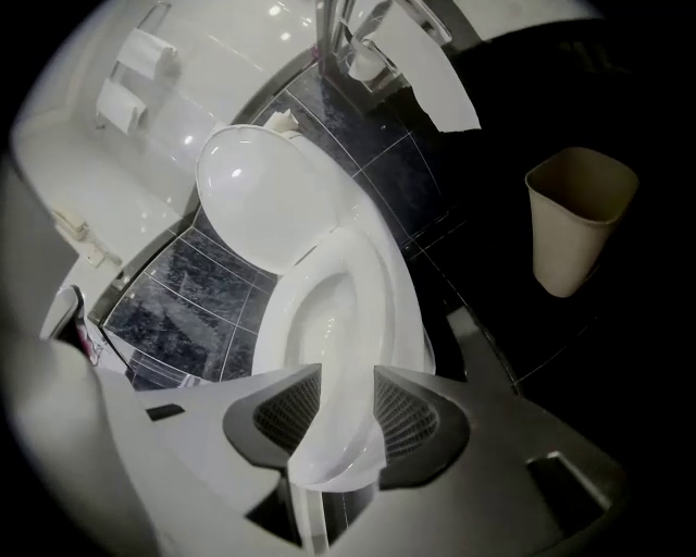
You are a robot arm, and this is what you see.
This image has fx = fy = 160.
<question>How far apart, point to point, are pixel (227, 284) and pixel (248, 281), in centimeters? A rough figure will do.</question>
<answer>approximately 11 centimeters</answer>
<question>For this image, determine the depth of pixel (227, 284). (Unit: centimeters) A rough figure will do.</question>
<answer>approximately 62 centimeters</answer>
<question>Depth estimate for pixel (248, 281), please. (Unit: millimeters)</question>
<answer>approximately 726 millimeters</answer>
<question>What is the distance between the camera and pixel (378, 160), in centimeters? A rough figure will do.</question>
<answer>approximately 53 centimeters</answer>
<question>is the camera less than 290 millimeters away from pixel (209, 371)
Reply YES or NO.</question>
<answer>NO</answer>
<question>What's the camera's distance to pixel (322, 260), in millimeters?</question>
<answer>approximately 377 millimeters</answer>
